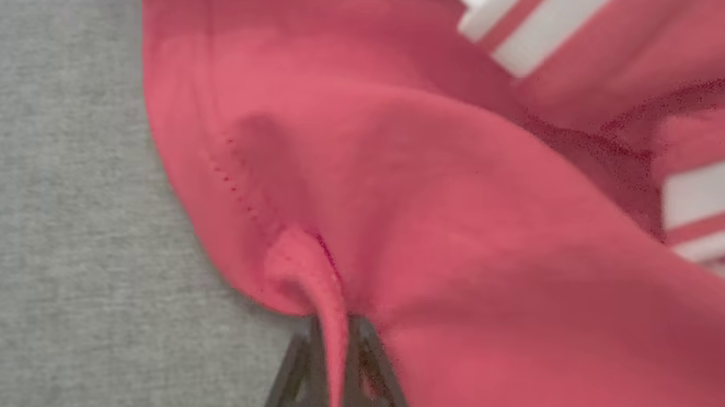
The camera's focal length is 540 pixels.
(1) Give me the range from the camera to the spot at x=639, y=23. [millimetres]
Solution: 105
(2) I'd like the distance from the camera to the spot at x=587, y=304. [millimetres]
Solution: 93
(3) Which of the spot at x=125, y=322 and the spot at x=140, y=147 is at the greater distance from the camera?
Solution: spot at x=140, y=147
